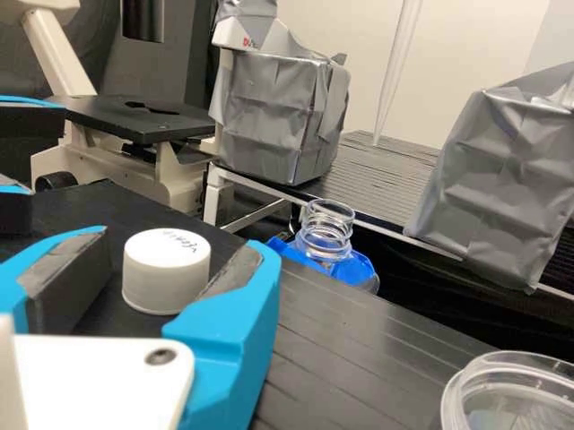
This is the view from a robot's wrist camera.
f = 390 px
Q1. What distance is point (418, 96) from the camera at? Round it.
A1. approx. 77 cm

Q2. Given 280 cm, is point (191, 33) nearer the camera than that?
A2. yep

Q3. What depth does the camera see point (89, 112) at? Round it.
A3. approx. 42 cm

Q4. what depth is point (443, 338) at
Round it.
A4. approx. 20 cm

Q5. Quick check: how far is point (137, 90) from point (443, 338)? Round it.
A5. approx. 114 cm

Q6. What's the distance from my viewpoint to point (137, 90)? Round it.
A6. approx. 113 cm

